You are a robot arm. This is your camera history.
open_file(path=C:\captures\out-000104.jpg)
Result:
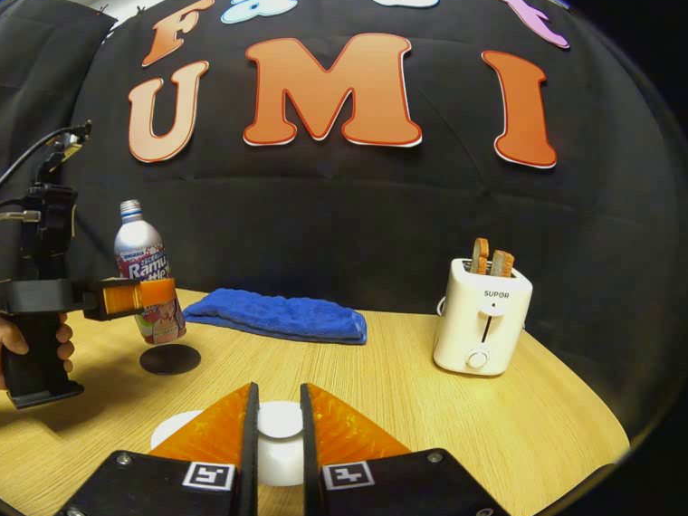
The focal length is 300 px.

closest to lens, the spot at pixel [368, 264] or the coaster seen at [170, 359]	the coaster seen at [170, 359]
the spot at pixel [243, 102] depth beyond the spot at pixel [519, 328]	182 millimeters
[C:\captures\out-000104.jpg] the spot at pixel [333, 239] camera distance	588 millimeters
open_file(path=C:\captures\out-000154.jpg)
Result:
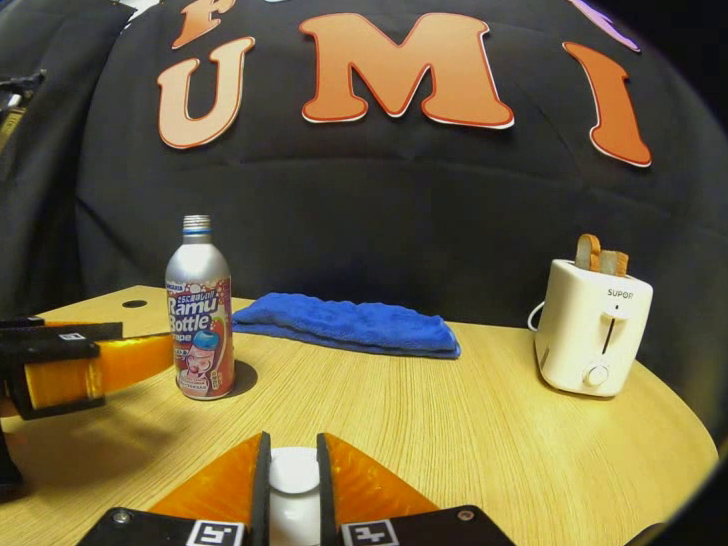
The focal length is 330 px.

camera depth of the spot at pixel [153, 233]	638 millimeters
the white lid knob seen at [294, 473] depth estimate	104 millimeters
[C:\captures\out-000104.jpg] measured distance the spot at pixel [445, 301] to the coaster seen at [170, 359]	447 millimeters
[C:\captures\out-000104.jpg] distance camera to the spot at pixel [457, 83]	440 millimeters
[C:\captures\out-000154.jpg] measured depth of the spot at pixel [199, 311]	252 millimeters
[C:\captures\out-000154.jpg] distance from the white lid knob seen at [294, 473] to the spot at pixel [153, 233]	741 millimeters
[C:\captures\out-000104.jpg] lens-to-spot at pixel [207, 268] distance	660 millimeters
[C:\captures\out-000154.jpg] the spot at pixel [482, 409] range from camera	304 millimeters
